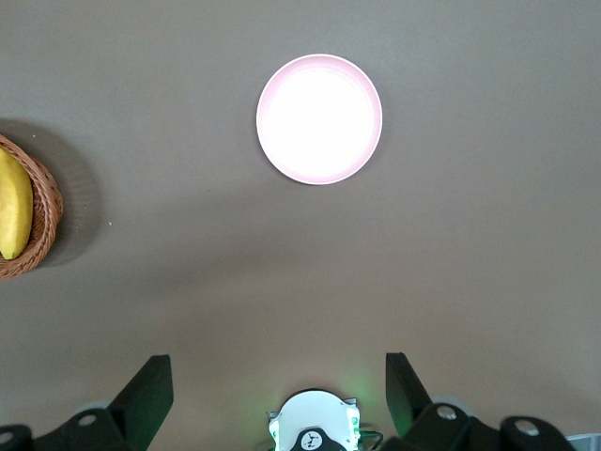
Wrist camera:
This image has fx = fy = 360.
Operator: For this image, determine the depth of the banana @ <13, 208>. Round it. Reply in plain English.
Robot: The banana @ <13, 208> appears at a camera distance of 56 centimeters.
Operator: What's the range from the camera to point <413, 227>? Round it. Reply in plain English.
Robot: Point <413, 227> is at a depth of 64 centimeters.
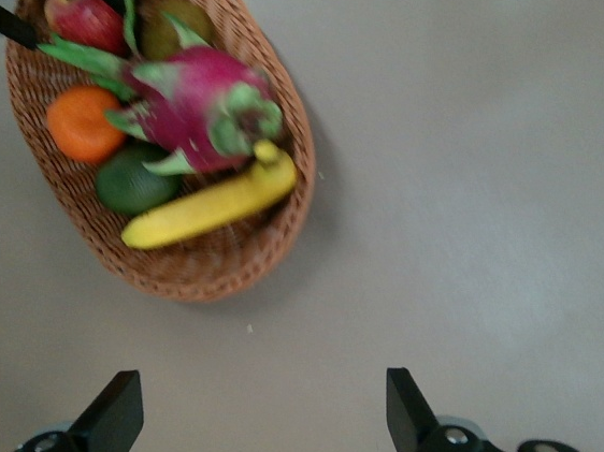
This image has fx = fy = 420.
Operator: For this image, determine the depth of the banana @ <215, 208>. Round it. Reply in plain English.
Robot: The banana @ <215, 208> appears at a camera distance of 37 centimeters.
Operator: What's the range from the camera to point <124, 321>? Round it. Reply in plain English.
Robot: Point <124, 321> is at a depth of 46 centimeters.
